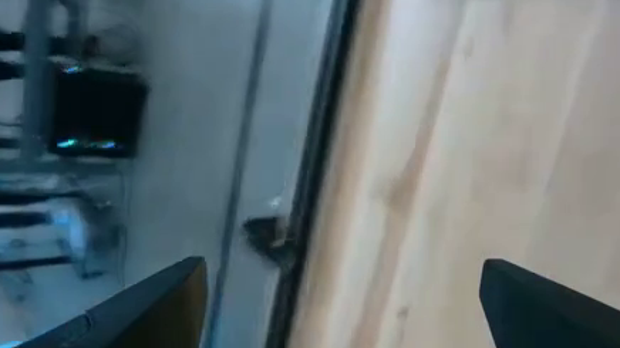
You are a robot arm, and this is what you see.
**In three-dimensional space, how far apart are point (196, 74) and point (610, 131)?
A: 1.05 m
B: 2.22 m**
B: 2.22 m

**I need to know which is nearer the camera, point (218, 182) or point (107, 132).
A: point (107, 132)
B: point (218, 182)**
B: point (218, 182)

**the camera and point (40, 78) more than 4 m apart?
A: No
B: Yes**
A: No

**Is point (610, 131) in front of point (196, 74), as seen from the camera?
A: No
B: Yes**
B: Yes

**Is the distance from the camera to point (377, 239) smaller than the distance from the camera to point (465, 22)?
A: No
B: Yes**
A: No

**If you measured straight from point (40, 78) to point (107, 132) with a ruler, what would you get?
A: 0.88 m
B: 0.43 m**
B: 0.43 m

